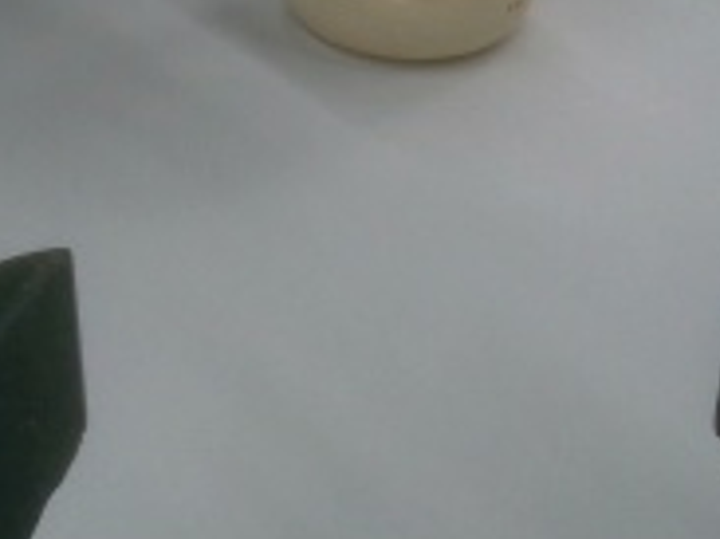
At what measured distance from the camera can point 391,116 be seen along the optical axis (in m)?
0.30

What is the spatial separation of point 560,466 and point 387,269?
0.245 ft

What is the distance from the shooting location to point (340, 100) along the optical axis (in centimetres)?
31.0

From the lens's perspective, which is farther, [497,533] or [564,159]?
[564,159]

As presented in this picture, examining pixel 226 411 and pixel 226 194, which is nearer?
pixel 226 411

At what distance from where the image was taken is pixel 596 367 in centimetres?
23.2

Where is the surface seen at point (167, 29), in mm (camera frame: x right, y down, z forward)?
(-77, -96, 335)

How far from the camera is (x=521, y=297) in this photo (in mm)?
248

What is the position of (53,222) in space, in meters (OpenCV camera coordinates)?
(-0.093, -0.014, 0.254)

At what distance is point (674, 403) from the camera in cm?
22.5

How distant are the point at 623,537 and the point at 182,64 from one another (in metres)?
0.22

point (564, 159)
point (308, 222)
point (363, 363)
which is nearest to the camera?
point (363, 363)

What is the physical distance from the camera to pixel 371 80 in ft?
1.05

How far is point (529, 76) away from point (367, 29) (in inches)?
2.59

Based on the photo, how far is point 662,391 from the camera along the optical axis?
0.23m

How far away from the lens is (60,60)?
1.031 feet

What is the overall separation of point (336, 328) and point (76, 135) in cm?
11.9

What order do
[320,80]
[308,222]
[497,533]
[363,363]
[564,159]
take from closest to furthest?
[497,533] → [363,363] → [308,222] → [564,159] → [320,80]

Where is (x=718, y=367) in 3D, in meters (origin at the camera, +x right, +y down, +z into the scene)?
(0.096, 0.026, 0.235)

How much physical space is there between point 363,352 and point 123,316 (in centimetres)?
6.6

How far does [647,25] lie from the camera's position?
1.203 feet

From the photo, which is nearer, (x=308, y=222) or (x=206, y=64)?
(x=308, y=222)

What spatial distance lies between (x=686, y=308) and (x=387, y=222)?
3.56 inches
